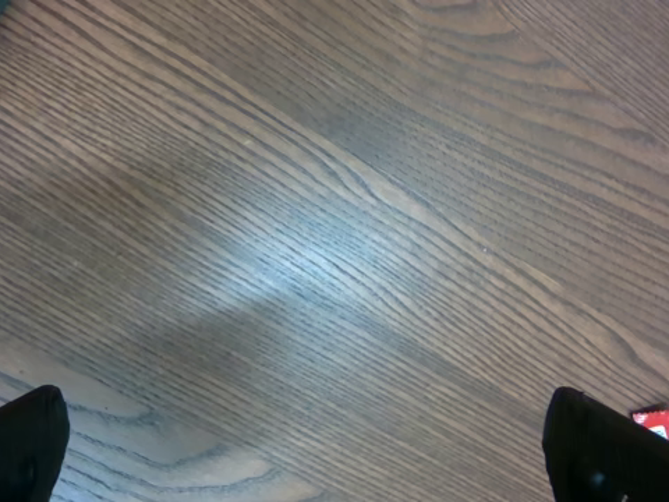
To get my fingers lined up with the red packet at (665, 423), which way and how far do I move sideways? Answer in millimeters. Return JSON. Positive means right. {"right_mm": 230}
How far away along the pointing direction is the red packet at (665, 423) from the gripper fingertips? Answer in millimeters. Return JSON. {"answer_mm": 135}
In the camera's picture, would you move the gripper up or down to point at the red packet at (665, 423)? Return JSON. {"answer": "down"}
